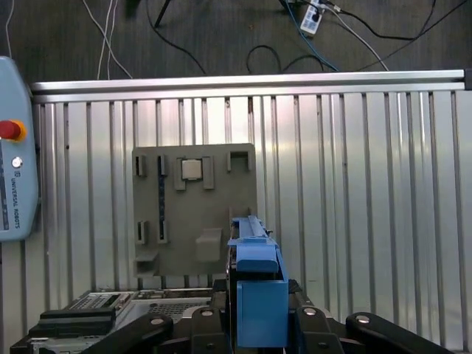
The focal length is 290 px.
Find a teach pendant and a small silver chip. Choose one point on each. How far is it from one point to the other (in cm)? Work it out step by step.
Teach pendant: pixel (15, 178), depth ~ 46.1 cm
Small silver chip: pixel (193, 168), depth ~ 48.6 cm
Difference across the image ~ 28.2 cm
Depth difference = 48.6 - 46.1 = 2.5 cm
Distance = sqrt(difference across the image**2 + depth difference**2) = sqrt(28.2**2 + 2.5**2) = 28.3 cm
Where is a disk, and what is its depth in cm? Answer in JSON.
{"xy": [256, 273], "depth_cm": 12.7}
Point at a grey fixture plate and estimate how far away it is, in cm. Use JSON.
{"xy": [170, 222], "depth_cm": 49.1}
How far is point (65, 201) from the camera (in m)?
0.500
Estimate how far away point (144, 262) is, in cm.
47.0
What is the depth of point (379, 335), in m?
0.101
